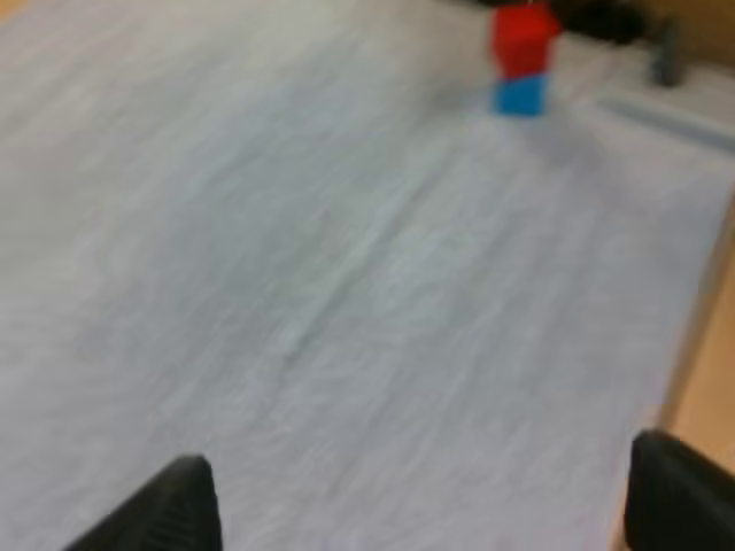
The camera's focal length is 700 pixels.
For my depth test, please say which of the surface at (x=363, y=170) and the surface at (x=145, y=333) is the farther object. The surface at (x=363, y=170).
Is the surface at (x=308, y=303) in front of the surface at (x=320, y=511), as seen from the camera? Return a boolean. False
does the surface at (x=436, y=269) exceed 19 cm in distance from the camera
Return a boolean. True
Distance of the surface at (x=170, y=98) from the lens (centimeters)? 57.2 cm.
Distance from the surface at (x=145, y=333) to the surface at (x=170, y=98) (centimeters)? 21.9 cm.
